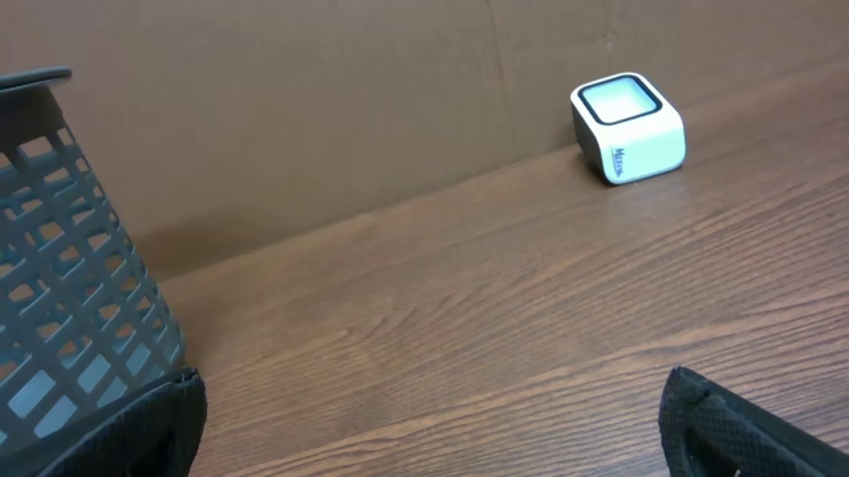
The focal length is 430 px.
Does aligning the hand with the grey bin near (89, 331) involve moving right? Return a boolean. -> False
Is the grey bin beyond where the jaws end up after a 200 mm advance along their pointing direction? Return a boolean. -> False
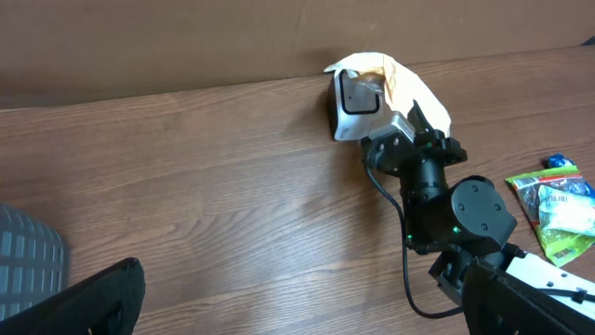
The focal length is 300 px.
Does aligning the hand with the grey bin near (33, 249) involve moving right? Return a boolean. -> False
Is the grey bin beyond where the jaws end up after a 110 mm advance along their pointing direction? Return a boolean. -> True
